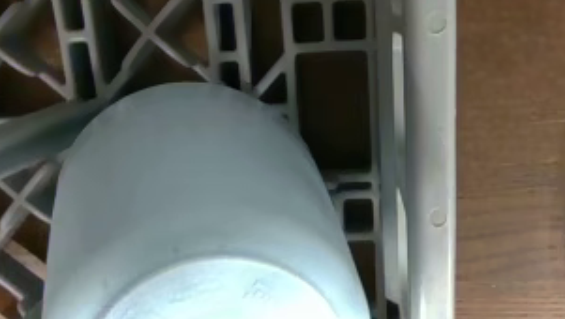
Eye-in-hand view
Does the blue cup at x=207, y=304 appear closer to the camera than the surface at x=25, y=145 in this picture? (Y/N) Y.
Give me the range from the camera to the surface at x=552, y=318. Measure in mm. Approximately 234 mm.
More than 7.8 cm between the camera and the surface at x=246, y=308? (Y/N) Y.
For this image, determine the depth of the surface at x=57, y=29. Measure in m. Approximately 0.212 m.
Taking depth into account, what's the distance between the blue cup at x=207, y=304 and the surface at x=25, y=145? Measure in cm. Approximately 8.0 cm.
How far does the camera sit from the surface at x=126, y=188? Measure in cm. Approximately 13.5 cm.
